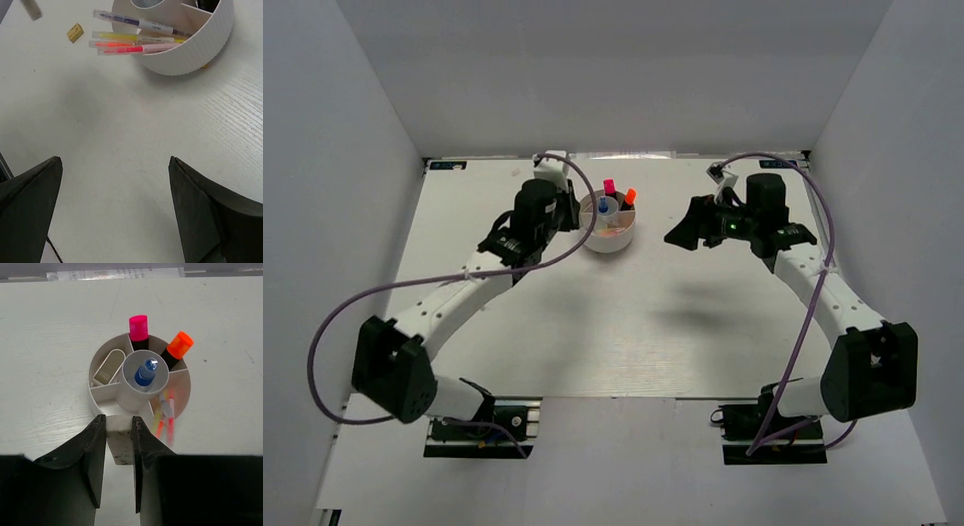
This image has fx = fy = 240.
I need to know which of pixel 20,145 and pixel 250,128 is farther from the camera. Pixel 20,145.
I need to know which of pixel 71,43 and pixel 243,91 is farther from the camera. Pixel 71,43.
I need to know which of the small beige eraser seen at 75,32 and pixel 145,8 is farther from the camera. The small beige eraser seen at 75,32.
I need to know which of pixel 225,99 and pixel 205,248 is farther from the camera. Pixel 225,99.
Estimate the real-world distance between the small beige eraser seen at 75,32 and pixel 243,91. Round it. 34 cm.
